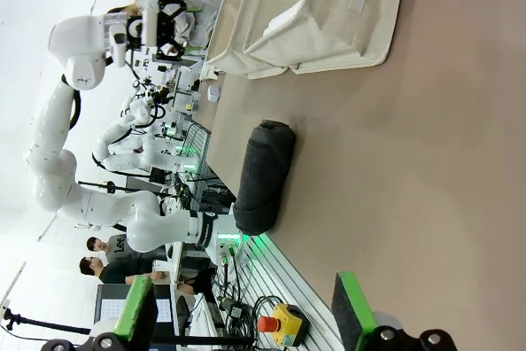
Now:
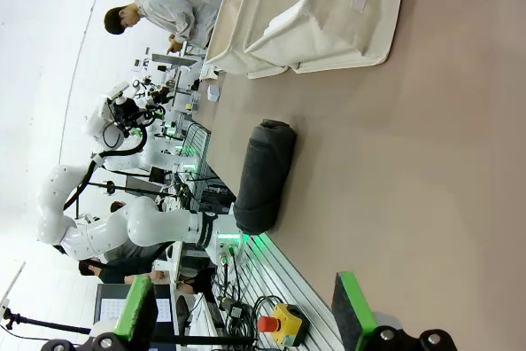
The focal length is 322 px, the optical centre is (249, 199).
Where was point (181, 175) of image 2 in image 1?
[181, 175]
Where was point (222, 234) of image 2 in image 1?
[222, 234]
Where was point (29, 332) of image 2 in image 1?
[29, 333]
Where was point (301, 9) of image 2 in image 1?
[300, 9]
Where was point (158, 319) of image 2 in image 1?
[159, 319]
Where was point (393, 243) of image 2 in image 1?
[392, 243]
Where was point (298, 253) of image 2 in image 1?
[298, 253]
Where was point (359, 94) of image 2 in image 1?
[359, 94]
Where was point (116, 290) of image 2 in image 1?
[116, 290]
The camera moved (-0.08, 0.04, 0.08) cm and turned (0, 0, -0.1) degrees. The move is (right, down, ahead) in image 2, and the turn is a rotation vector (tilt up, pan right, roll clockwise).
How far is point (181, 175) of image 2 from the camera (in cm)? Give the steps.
In image 1: (181, 175)
Lens distortion: small
Without the rotation = (181, 175) rotated by (0, 0, 0.1) degrees = (181, 175)
Parallax in x = 181 - 181 = 0 px, too small to triangulate
Depth ~ 215.7 cm
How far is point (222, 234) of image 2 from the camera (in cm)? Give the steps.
In image 1: (222, 234)
Lens distortion: small
Without the rotation = (222, 234) rotated by (0, 0, 0.1) degrees = (222, 234)
Parallax in x = 222 - 222 = 0 px, too small to triangulate
Depth ~ 106.5 cm
